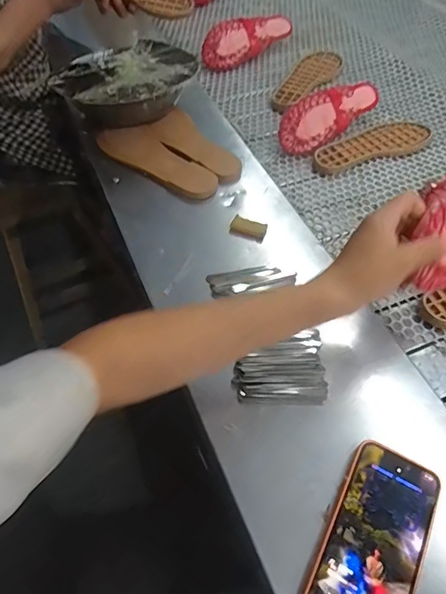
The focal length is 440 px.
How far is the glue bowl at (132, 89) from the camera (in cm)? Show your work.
Opposite edges: (57, 92), (195, 56)
Physical span ~ 24.2 cm
Span in the image = sqrt((195 - 57)**2 + (92 - 56)**2) = 143 px
Distance = focal length * physical span / span in the image = 440 * 24.2 / 143 = 74.5 cm
